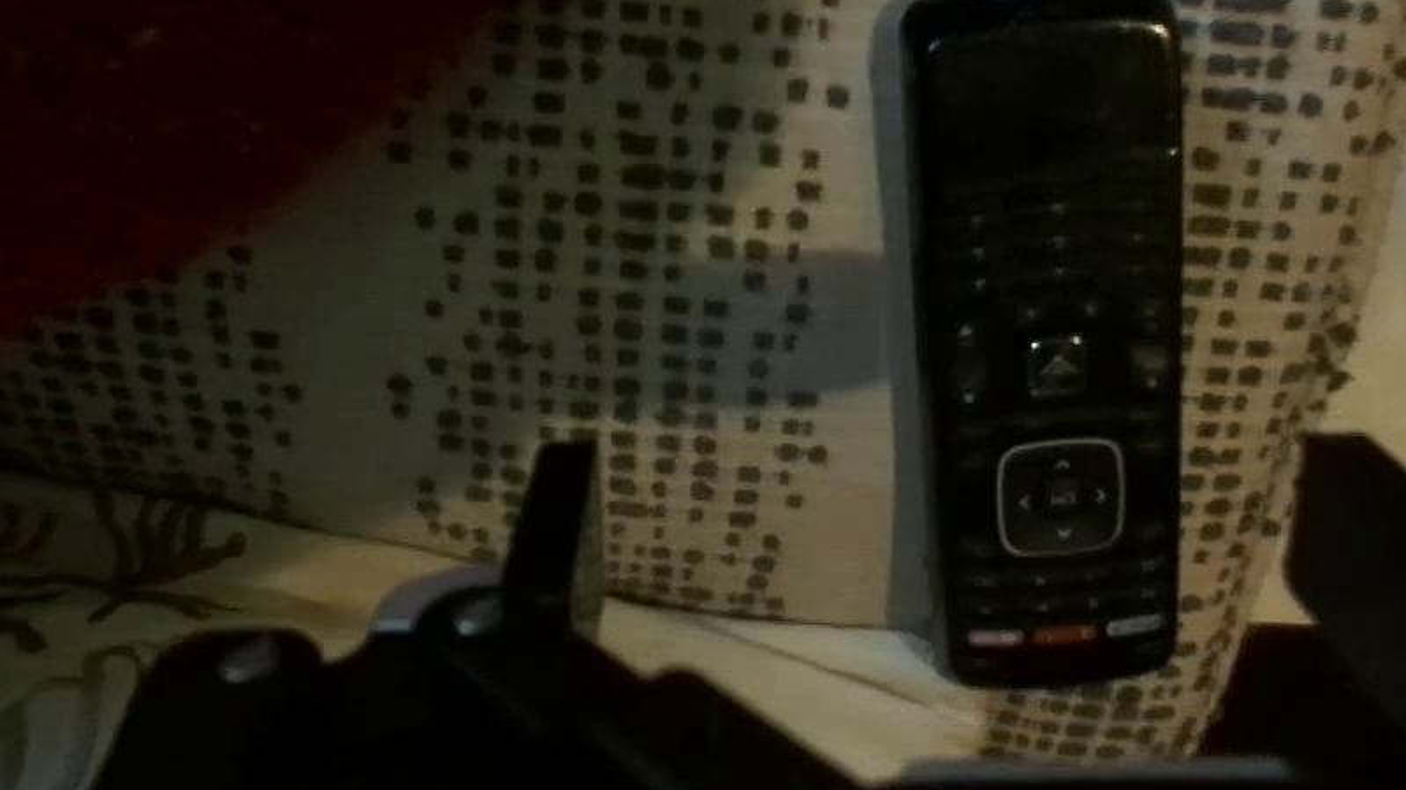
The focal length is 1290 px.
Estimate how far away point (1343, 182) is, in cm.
27.4
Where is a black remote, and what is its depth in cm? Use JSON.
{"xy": [1044, 51], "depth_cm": 24.6}
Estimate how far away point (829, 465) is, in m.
0.290
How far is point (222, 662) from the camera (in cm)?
10.6
